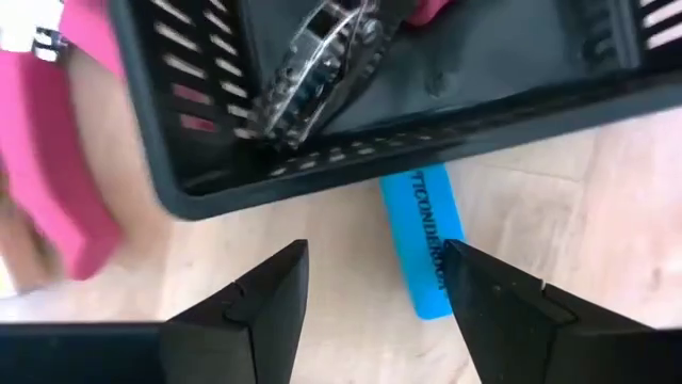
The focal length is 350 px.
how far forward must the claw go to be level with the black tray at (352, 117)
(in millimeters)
23 mm.
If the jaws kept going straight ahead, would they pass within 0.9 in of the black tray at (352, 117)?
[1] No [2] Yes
1
